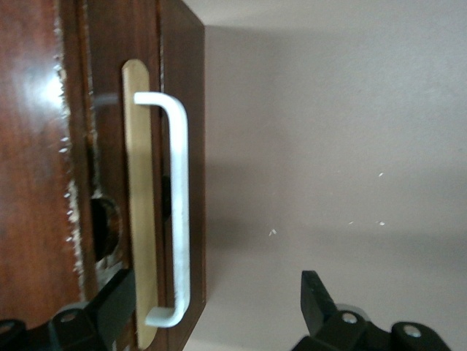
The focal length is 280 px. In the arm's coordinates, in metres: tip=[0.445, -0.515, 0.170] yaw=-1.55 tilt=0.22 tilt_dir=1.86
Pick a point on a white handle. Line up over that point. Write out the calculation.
White handle: at (164, 317)
Spot straight below the gripper: (258, 208)
Error right in the image ≈ -0.050 m
Error up in the image ≈ -0.046 m
Image right, in the arm's axes = (cos(yaw), sin(yaw)) = (cos(-1.55), sin(-1.55)) = (0.021, -1.000)
Image up, in the arm's axes = (-sin(yaw), cos(yaw)) = (1.000, 0.021)
Move = error right × image right + error up × image up = -0.050 × (0.021, -1.000) + (-0.046) × (1.000, 0.021) = (-0.047, 0.049) m
New position = tip + move = (0.445, -0.515) + (-0.047, 0.049) = (0.398, -0.466) m
Distance to move = √((-0.047)² + 0.049²) = 0.068 m
Lined up before moving (within 0.02 m)? 0.068 ≥ 0.02, so no
